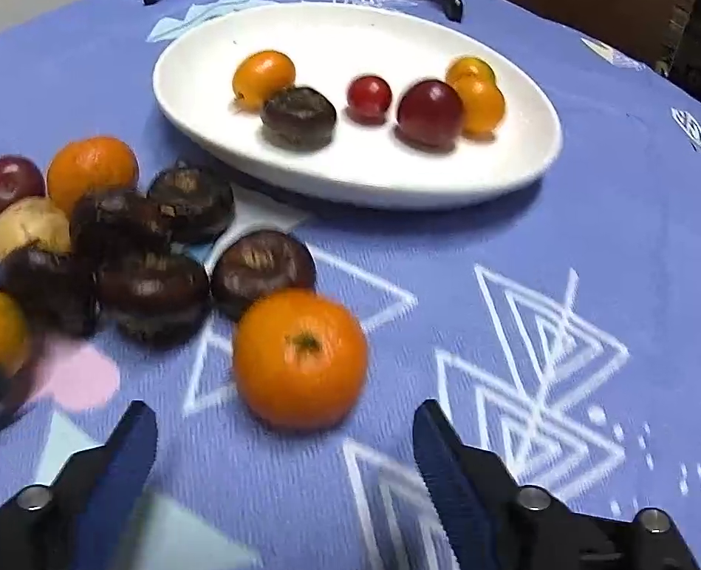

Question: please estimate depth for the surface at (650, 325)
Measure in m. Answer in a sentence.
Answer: In camera coordinates, the surface at (650, 325) has a depth of 0.198 m.

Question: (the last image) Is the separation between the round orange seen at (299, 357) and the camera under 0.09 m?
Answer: no

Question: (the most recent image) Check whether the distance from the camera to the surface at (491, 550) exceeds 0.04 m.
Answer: yes

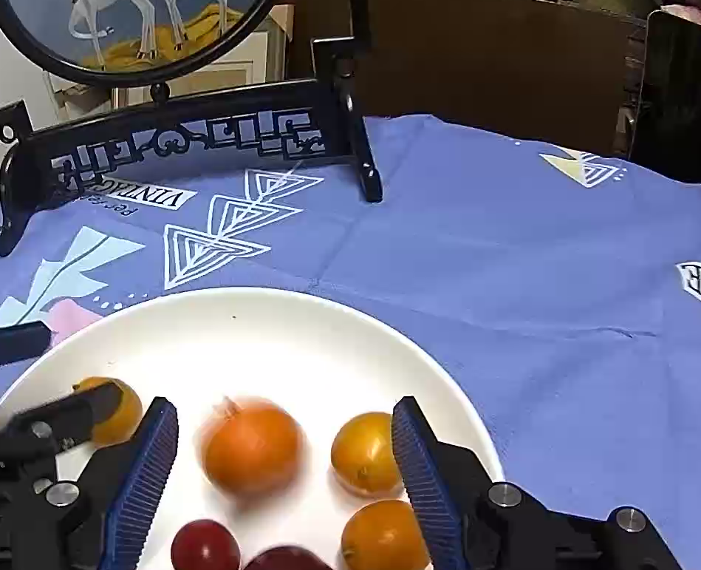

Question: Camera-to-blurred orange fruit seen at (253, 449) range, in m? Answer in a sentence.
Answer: Along the camera's viewing axis, the blurred orange fruit seen at (253, 449) is 0.165 m out.

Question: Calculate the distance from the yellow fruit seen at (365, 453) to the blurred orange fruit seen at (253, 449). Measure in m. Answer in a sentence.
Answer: The Euclidean distance from the yellow fruit seen at (365, 453) to the blurred orange fruit seen at (253, 449) measures 0.044 m.

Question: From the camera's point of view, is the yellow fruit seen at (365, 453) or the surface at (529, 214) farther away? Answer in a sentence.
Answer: Of the surface at (529, 214) and the yellow fruit seen at (365, 453), the more distant from the viewpoint is the surface at (529, 214).

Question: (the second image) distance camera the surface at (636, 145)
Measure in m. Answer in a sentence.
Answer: The z-distance from the camera to the surface at (636, 145) is 0.832 m.

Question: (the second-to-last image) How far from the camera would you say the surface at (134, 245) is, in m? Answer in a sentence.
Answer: Measured from the camera, the surface at (134, 245) is 0.157 m away.

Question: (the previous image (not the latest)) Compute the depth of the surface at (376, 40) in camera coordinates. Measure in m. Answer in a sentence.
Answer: By my estimate, the surface at (376, 40) is 0.339 m from the camera.

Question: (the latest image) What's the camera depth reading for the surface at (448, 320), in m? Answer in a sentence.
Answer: Relative to the camera, the surface at (448, 320) sits at a depth of 0.282 m.

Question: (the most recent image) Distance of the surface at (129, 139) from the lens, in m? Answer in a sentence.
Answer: The distance from the camera to the surface at (129, 139) is 0.396 m.

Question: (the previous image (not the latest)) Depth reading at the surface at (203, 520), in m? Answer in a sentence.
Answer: Looking through the camera, the surface at (203, 520) is about 0.121 m away.

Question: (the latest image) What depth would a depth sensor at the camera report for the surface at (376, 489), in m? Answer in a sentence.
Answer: The range from the camera to the surface at (376, 489) is 0.170 m.

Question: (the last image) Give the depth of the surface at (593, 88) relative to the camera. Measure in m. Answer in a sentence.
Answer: From where the picture was taken, the surface at (593, 88) is about 0.849 m away.

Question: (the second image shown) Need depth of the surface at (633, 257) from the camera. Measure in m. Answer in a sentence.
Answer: From where the picture was taken, the surface at (633, 257) is about 0.320 m away.

